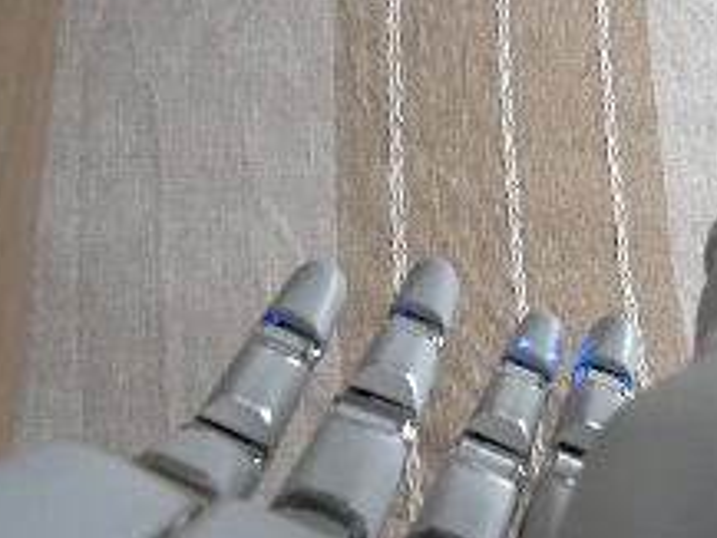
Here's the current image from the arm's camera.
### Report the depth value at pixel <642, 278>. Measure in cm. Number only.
67.5

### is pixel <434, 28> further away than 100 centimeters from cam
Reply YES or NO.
NO.

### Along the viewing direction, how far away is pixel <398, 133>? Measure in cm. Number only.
71.4

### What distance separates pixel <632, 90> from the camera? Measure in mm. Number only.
748

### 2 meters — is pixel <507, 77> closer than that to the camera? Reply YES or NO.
YES.

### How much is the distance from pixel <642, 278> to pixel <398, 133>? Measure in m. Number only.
0.264

